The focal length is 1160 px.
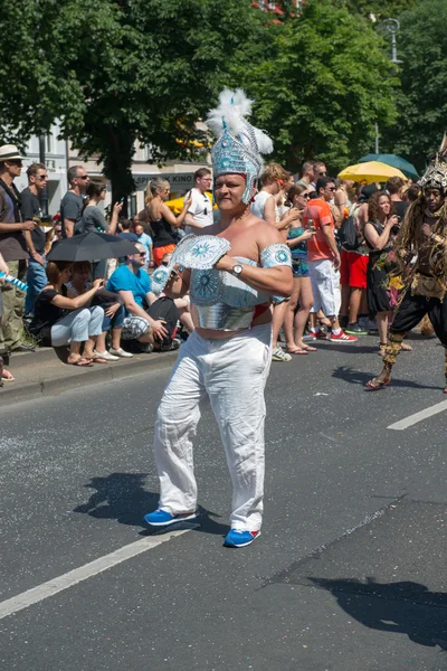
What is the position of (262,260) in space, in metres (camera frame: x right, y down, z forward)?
(0.20, -0.38, 5.87)

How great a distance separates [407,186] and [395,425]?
864 cm

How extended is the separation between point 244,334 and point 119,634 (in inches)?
71.3

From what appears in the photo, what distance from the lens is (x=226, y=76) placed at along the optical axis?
139 feet

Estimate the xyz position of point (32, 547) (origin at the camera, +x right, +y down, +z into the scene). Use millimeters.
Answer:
(-997, 1108, 6059)

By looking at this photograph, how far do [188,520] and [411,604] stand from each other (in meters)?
1.69

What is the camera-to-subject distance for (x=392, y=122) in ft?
140

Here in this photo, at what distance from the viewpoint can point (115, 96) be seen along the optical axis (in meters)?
41.9

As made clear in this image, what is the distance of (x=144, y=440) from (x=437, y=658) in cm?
451

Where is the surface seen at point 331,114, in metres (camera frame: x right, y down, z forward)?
(3.69, -7.56, 39.66)

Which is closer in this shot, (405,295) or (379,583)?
(379,583)

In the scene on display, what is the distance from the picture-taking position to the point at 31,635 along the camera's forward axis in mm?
4789

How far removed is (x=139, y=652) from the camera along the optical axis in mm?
4574

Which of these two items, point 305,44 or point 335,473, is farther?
point 305,44

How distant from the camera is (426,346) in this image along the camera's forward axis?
45.4ft

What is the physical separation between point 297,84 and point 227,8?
453cm

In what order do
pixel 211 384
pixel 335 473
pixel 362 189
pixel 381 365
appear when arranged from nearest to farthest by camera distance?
pixel 211 384 < pixel 335 473 < pixel 381 365 < pixel 362 189

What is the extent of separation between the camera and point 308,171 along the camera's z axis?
51.3ft

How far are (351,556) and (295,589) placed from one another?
0.59m

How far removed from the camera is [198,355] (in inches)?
239

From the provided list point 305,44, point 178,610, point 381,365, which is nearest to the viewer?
point 178,610

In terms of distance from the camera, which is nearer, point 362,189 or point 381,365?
point 381,365

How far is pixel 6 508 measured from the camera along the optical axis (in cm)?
685
